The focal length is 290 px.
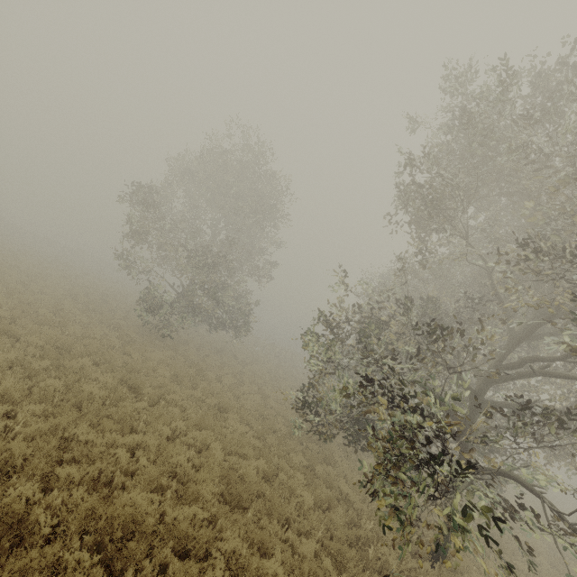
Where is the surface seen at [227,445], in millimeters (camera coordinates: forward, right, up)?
(9672, -2040, -5274)

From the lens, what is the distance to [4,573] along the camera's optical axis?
3482mm

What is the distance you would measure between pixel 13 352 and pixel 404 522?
11360mm

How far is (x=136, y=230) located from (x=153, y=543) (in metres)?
19.3

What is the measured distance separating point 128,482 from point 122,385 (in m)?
5.76

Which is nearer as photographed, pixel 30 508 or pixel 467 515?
pixel 467 515

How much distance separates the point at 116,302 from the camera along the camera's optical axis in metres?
24.9

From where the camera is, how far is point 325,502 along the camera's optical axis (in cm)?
892

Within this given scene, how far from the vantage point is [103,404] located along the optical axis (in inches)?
372

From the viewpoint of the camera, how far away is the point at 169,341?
20125 mm

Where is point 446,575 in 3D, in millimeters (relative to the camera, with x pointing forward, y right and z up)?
(7859, 4310, -7823)

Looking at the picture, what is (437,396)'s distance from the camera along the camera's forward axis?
9.44 meters

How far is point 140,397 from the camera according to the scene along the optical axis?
1046 centimetres

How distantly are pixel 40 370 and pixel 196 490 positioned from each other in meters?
6.71

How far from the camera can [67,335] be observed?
12.9m

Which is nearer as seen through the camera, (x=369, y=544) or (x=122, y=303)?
(x=369, y=544)

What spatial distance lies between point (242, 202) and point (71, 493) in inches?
761

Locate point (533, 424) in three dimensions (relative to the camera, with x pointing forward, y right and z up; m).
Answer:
(6.07, 5.15, -2.85)

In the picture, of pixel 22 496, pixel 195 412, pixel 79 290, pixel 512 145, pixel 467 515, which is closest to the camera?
pixel 467 515

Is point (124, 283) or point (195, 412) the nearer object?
point (195, 412)

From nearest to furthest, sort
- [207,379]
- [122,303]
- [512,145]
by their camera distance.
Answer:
[512,145], [207,379], [122,303]

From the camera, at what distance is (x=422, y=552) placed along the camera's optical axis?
850 cm
